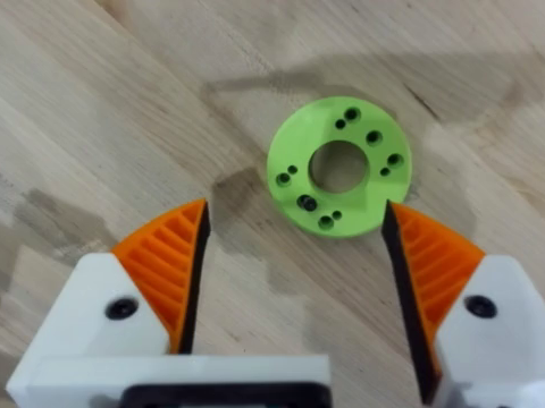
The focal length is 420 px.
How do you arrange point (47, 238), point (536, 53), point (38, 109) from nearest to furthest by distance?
1. point (536, 53)
2. point (38, 109)
3. point (47, 238)

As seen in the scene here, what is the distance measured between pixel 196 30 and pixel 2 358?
29.4 centimetres

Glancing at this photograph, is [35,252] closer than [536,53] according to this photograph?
No

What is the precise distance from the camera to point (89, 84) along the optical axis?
276 millimetres

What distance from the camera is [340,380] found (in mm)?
312

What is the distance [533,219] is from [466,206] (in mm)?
45

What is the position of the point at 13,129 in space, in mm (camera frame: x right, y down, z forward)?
(-175, -51, 289)

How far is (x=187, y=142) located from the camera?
278mm

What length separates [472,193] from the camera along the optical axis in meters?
0.266

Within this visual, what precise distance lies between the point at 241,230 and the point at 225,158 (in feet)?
0.169

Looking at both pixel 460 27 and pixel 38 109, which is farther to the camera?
pixel 38 109

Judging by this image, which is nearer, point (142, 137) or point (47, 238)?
point (142, 137)

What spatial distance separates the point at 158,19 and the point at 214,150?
0.087m

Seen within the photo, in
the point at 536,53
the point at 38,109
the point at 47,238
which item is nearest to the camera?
the point at 536,53

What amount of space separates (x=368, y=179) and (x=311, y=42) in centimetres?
9.2

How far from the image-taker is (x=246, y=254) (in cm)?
29.4

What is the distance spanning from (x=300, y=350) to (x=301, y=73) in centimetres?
19.8

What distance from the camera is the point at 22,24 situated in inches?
10.66

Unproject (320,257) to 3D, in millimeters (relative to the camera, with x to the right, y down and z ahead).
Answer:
(34, 38, 289)

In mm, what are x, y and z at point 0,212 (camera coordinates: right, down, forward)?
(-193, 6, 305)

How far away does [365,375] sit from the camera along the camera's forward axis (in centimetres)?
31.0

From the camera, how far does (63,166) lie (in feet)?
0.957

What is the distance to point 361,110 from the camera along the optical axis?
242mm
